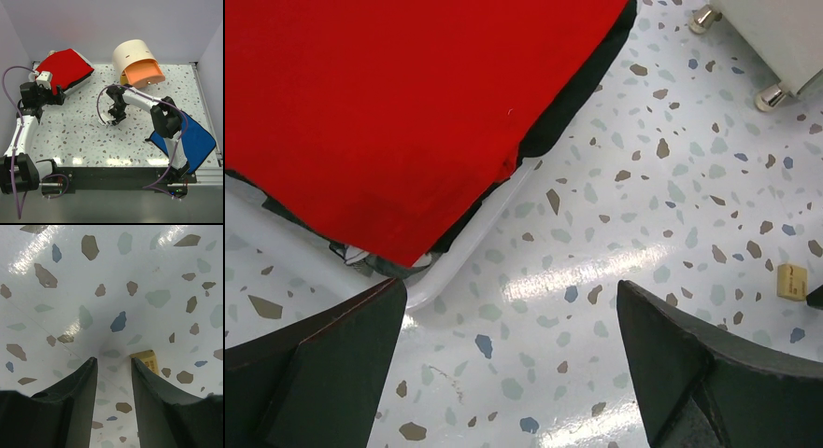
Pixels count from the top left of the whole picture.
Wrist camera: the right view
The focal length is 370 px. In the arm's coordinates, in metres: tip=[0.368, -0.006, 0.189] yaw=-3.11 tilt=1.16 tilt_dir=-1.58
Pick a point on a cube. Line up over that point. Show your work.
Cube: at (792, 280)
Spot straight below the gripper: (499, 318)
Error right in the picture ~ 0.283 m
Error up in the picture ~ 0.036 m
Picture right, in the arm's axes = (cos(yaw), sin(yaw)) = (cos(-3.11), sin(-3.11)) = (-1.000, -0.032)
Picture up, in the arm's axes = (-sin(yaw), cos(yaw)) = (0.032, -1.000)
Move = error right * picture right + error up * picture up = 0.283 * (-1.000, -0.032) + 0.036 * (0.032, -1.000) = (-0.282, -0.045) m
Goal = tip + move = (0.368, -0.006) + (-0.282, -0.045) = (0.086, -0.051) m
Length of the move = sqrt((-0.282)**2 + (-0.045)**2) = 0.286 m
Lined up before moving (within 0.02 m)? 0.286 >= 0.02, so no
